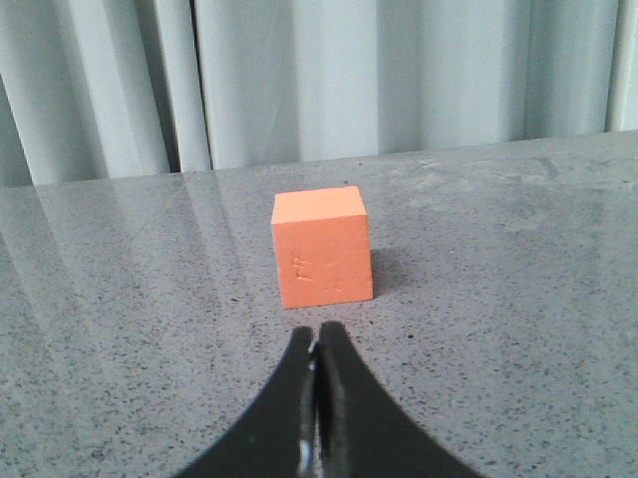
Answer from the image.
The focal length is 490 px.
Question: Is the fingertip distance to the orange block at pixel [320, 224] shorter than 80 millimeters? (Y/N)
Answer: N

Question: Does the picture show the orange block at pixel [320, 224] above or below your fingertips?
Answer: above

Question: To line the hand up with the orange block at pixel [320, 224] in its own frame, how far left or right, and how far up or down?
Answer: 2 millimeters left / 33 millimeters down

